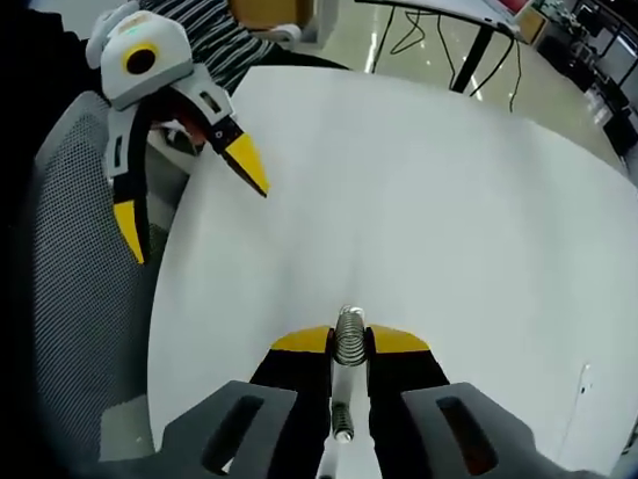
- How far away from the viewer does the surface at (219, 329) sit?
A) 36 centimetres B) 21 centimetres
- B
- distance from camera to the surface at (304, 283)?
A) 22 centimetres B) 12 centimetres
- A
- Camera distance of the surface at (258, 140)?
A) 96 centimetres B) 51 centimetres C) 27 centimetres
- C
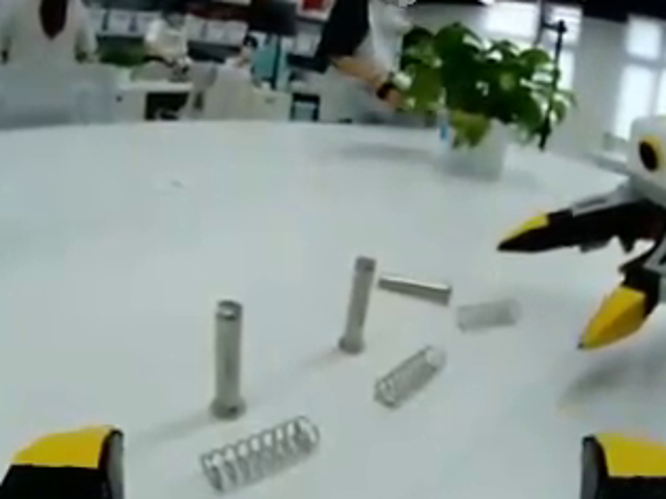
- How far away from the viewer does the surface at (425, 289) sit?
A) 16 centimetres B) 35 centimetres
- B
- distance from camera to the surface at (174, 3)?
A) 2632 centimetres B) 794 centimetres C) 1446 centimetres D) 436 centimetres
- D
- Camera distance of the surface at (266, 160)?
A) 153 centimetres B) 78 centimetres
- B
